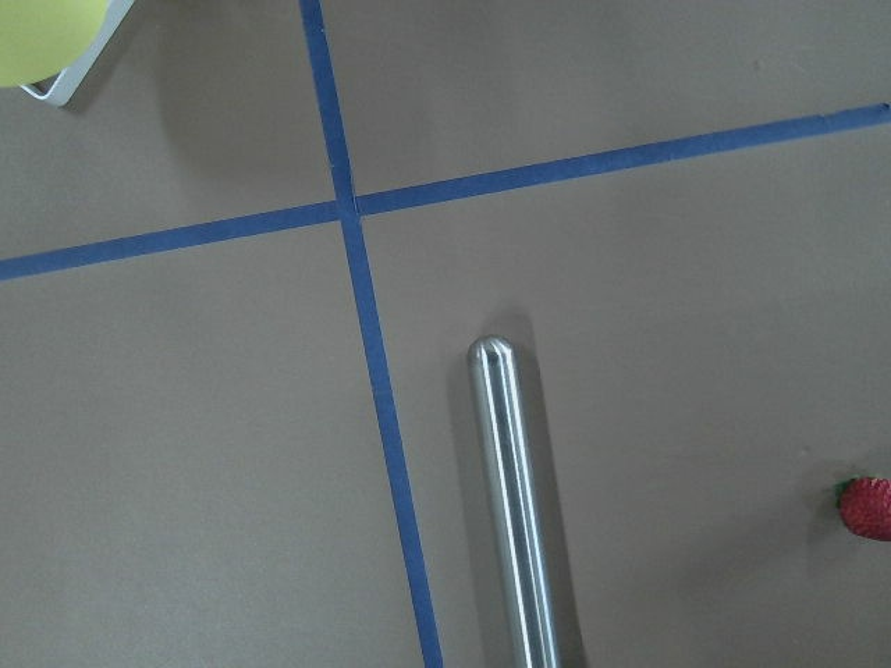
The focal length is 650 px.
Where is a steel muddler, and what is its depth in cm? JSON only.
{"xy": [518, 501], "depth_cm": 31.2}
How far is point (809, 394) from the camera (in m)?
0.32
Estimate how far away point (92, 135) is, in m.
0.31
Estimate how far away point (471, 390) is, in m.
0.32
